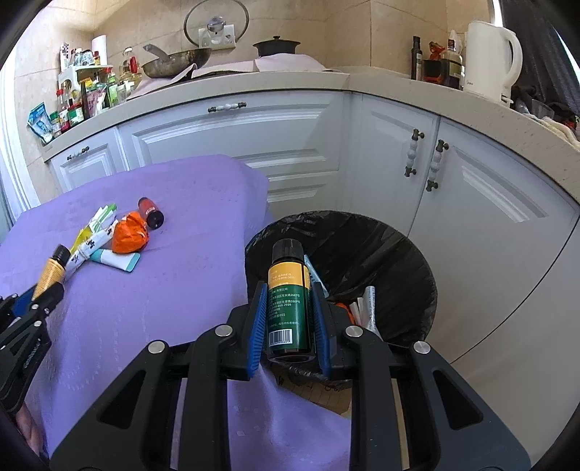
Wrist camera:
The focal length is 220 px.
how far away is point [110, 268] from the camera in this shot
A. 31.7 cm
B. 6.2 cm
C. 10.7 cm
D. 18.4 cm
D
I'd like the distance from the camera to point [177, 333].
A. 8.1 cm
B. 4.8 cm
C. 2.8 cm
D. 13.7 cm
D
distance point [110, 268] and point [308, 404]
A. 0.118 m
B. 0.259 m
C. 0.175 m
B
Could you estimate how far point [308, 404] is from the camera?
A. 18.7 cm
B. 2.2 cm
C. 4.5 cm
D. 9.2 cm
A
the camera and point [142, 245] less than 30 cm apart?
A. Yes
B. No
A
